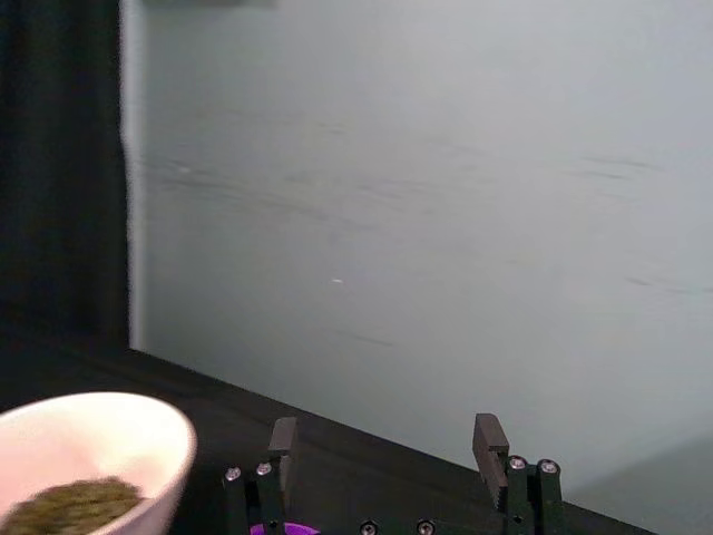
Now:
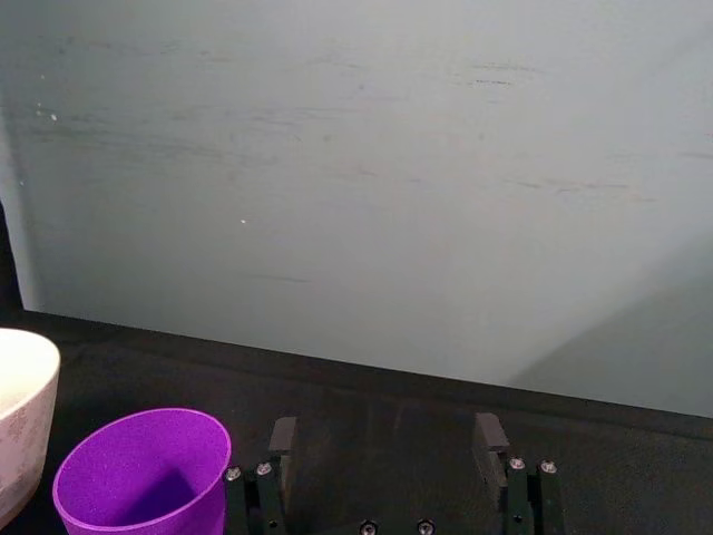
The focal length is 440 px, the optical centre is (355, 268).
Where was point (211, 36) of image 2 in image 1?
[330, 111]
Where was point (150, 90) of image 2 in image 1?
[270, 154]
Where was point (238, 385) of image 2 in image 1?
[326, 464]
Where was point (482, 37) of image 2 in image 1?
[599, 130]
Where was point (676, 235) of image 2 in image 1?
out of view
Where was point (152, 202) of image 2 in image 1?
[256, 252]
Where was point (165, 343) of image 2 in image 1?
[261, 407]
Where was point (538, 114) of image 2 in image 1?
[654, 210]
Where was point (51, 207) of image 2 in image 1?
[169, 246]
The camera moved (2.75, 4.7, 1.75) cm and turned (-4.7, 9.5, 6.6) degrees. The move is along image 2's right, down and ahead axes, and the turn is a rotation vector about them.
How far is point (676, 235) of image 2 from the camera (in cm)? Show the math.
In image 1: out of view, so can't triangulate
Estimated depth ~ 60.7 cm
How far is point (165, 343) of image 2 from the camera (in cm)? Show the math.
In image 1: (261, 407)
Lens distortion: small
Without the rotation = (261, 407) rotated by (4.7, -9.5, -6.6) degrees = (200, 388)
Disparity in y = 388 - 343 = 45 px
Pixels from centre = 388 - 268 = 120 px
Depth = (focal length * move down - pixels from centre * move ahead) / disparity = (440 * 4.7 - 120 * 1.75) / 45 = (2068 - 210) / 45 = 1858 / 45 = 41.3 cm
